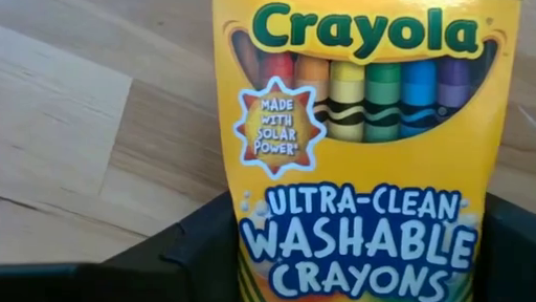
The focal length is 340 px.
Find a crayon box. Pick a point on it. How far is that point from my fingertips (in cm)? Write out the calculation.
Where the fingertips would meet: pixel (350, 192), depth ≈ 10.9 cm
Crayon box: pixel (364, 144), depth ≈ 7.2 cm
Ahead = object depth - fingertip depth = 7.2 - 10.9 = -3.7 cm
Right of the fingertips ≈ -0.1 cm
Down from the fingertips ≈ -1.7 cm
Total distance = √(ahead² + right² + down²) = √((-3.7)² + (-0.1)² + (-1.7)²) = 4.1 cm
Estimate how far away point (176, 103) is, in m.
0.109
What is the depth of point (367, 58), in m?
0.070
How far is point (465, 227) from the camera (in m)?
0.074
